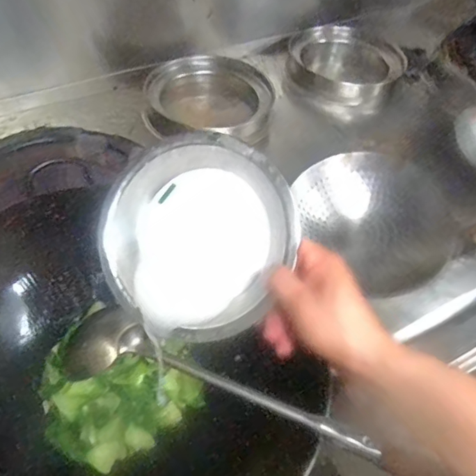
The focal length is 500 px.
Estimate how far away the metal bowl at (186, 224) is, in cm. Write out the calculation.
Edges: (198, 130), (198, 343)
Physical size ~ 20.8 cm
Size in pixels = 343 - 130 = 213 px
Distance = focal length * physical size / size in pixels = 500 * 20.8 / 213 = 48.8 cm
